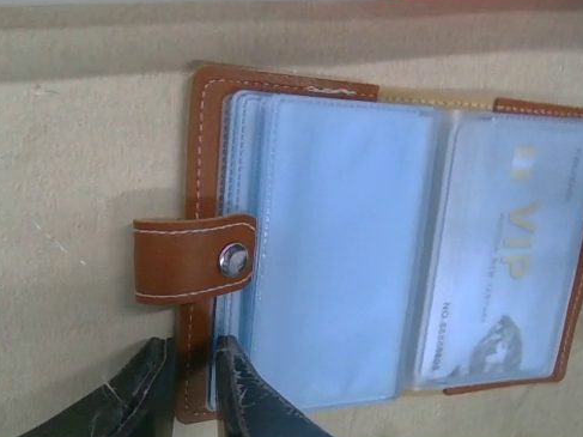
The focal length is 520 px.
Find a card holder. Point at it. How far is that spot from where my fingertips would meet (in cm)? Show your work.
Where the fingertips would meet: at (193, 348), depth ~ 14.8 cm
Card holder: at (387, 181), depth ~ 15.8 cm
Forward = object depth - fingertip depth = 15.8 - 14.8 = 1.0 cm
Right of the fingertips ~ 5.9 cm
Down from the fingertips ~ -4.9 cm
Distance = sqrt(forward**2 + right**2 + down**2) = sqrt(1.0**2 + 5.9**2 + (-4.9)**2) = 7.7 cm
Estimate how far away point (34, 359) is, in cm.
14.0
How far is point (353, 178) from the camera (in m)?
0.154
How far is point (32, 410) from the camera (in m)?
0.143
